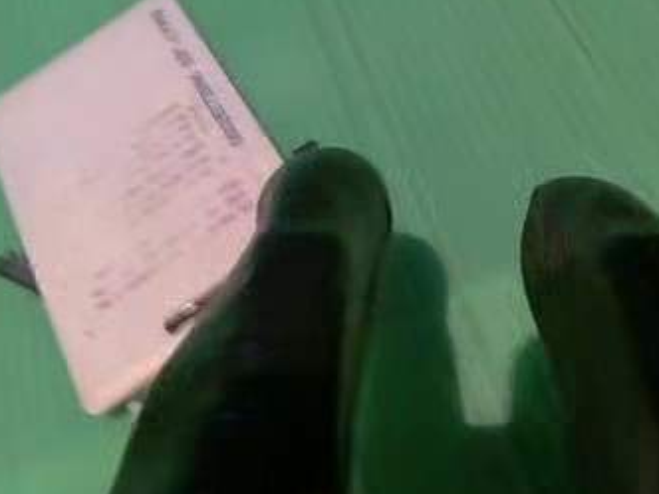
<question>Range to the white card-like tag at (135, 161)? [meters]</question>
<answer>0.163 m</answer>
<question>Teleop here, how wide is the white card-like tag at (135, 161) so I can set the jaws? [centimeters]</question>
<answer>5.3 cm</answer>
